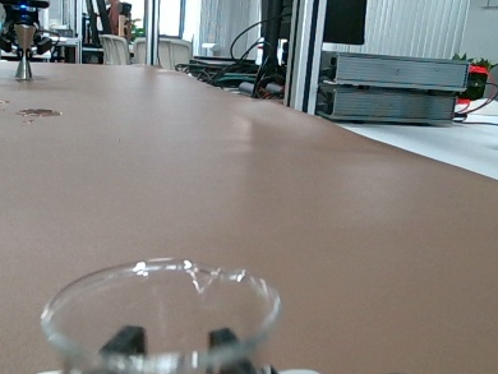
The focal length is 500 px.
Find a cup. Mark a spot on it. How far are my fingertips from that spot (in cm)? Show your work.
Where the fingertips would meet: at (179, 342), depth ≈ 16.4 cm
Cup: at (160, 338), depth ≈ 13.2 cm
Forward = object depth − fingertip depth = 13.2 − 16.4 = -3.2 cm
Right of the fingertips ≈ -0.3 cm
Down from the fingertips ≈ -1.3 cm
Total distance = √(forward² + right² + down²) = √((-3.2)² + (-0.3)² + (-1.3)²) = 3.5 cm
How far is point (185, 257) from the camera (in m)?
0.27
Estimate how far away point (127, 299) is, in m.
0.14
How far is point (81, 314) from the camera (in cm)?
12.7
